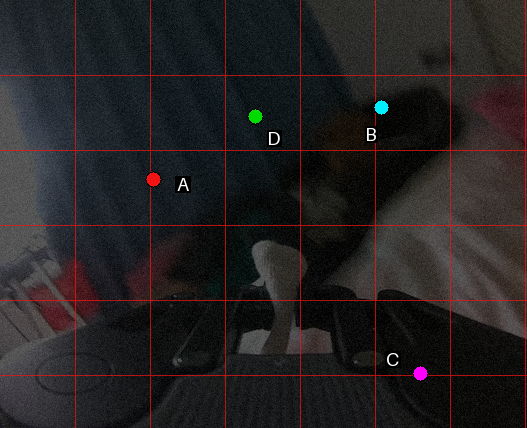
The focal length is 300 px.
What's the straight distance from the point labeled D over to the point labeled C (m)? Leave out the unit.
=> 1.48
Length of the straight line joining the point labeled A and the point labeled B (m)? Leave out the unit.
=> 1.13
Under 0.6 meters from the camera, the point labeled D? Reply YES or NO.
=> NO.
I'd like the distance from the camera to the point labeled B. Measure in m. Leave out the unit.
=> 1.31
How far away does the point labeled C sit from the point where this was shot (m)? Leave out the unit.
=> 0.05
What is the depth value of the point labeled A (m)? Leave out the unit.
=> 1.29
